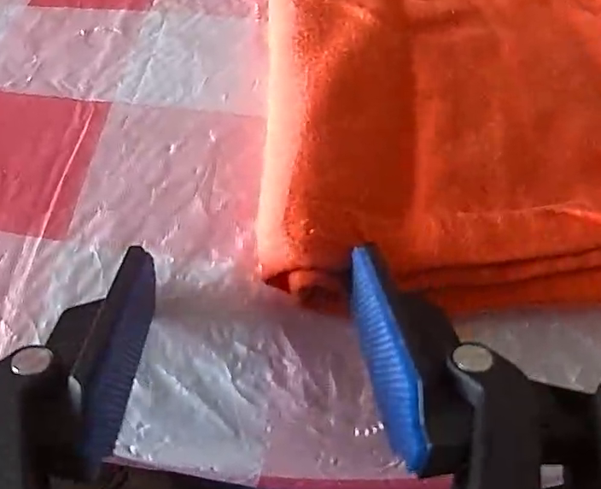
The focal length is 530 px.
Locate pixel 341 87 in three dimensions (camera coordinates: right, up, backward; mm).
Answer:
(13, 48, -158)

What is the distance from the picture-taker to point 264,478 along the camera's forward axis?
0.12 metres

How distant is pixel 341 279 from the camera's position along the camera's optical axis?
126 mm

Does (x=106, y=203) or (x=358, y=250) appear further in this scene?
(x=106, y=203)

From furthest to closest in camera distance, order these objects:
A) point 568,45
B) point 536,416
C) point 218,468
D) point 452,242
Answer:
point 568,45 > point 452,242 > point 218,468 > point 536,416

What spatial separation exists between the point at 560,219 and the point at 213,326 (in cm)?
10.1

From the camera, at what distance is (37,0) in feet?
0.63

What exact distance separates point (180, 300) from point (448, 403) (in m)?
0.08

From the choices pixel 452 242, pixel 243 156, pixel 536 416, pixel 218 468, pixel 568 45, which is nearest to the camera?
pixel 536 416

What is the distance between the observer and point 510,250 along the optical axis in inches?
5.38

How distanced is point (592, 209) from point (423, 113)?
64mm

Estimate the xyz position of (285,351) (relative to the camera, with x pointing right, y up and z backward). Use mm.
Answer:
(-3, -27, -130)

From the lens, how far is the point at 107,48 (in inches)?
7.06

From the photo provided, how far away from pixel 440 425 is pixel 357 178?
0.263 ft

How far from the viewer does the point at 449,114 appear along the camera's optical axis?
0.17 m

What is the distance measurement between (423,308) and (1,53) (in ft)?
0.58

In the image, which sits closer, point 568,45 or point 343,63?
point 343,63

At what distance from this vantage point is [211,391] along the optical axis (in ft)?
0.40

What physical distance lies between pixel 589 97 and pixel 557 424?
0.16m

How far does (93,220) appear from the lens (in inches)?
5.51

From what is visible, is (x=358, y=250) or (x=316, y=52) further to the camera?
(x=316, y=52)

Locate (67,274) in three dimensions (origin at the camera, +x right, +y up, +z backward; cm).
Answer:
(-6.1, -1.0, -13.0)

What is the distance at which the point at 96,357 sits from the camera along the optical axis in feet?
0.26
